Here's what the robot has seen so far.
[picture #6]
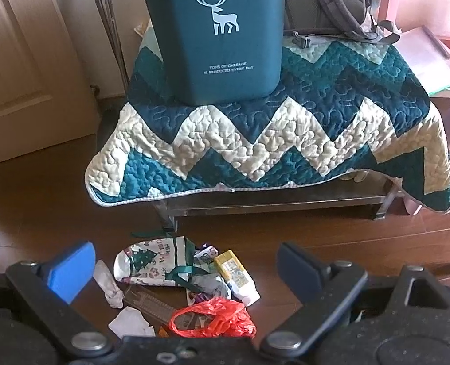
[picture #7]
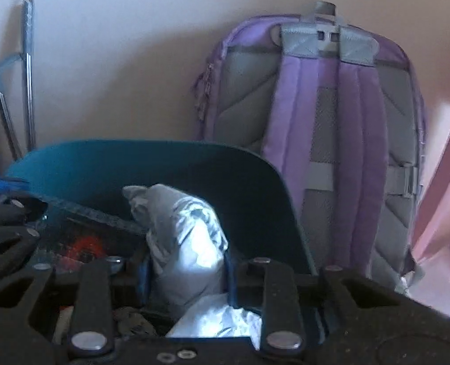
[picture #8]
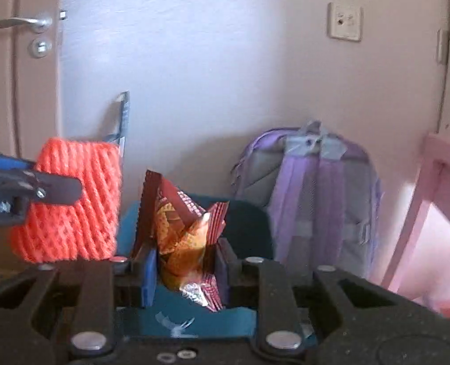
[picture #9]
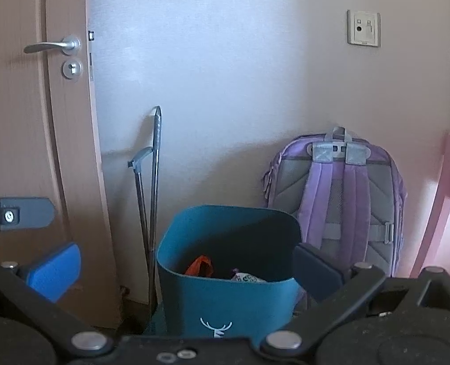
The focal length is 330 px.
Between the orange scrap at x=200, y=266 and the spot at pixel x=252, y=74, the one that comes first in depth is the orange scrap at x=200, y=266.
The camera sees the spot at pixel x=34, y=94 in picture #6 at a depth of 35.3 inches.
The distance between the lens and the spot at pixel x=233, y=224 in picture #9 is 24.7 inches.
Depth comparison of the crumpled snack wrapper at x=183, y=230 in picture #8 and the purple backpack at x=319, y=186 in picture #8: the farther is the purple backpack.
